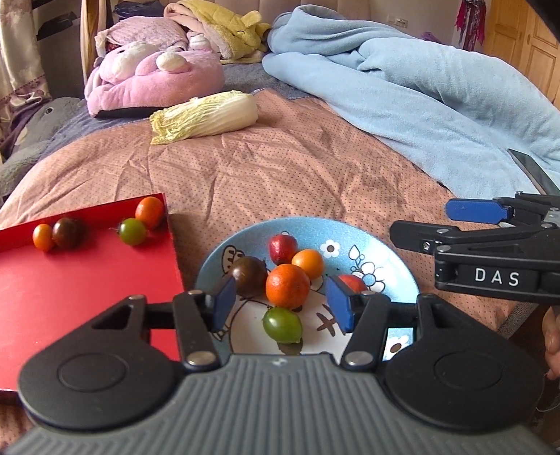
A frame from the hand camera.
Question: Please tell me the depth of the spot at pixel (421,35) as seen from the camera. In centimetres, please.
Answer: 195.6 cm

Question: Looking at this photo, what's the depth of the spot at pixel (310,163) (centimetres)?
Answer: 40.2 cm

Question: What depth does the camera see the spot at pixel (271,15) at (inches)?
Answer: 57.4 in

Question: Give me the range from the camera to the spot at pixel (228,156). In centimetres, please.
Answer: 41.3 cm

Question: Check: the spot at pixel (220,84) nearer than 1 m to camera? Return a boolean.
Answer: True

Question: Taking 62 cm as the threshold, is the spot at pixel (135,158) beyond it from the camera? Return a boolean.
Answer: False

